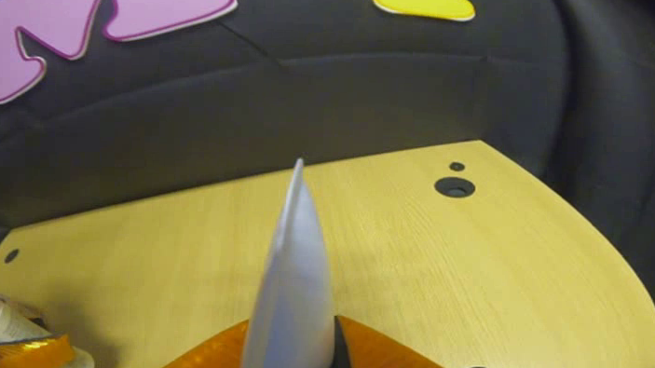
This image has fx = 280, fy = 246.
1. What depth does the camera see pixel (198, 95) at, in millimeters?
approximately 335 mm
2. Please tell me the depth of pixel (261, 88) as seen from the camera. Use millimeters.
approximately 358 mm
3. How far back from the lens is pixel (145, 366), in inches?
approximately 6.9 in
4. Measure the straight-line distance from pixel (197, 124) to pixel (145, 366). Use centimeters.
approximately 36.4 cm
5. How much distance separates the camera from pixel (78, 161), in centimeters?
approximately 33.2 cm
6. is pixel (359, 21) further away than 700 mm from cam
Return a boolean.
false
